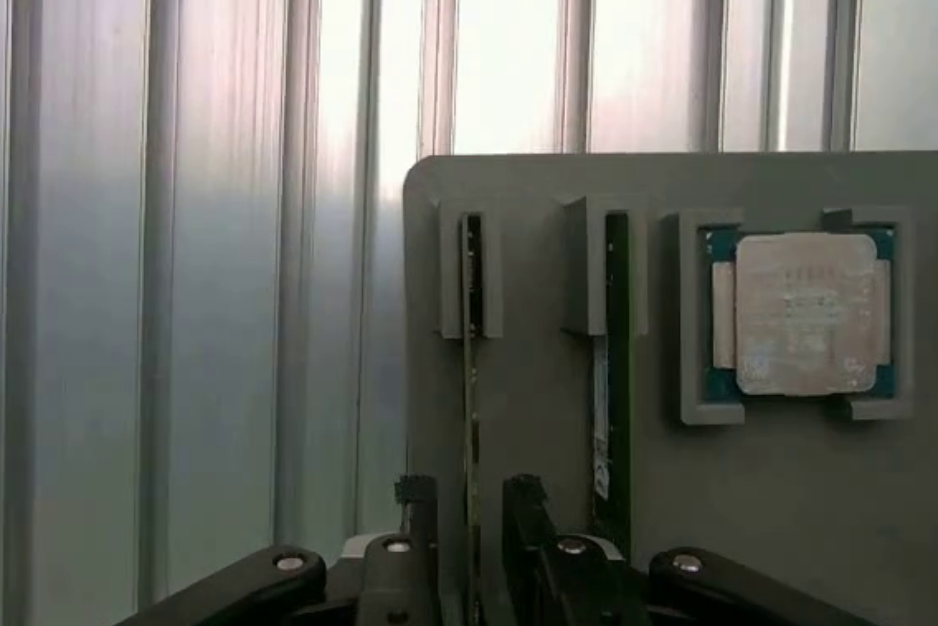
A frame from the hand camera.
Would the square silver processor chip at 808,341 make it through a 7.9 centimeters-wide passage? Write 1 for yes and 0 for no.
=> 1
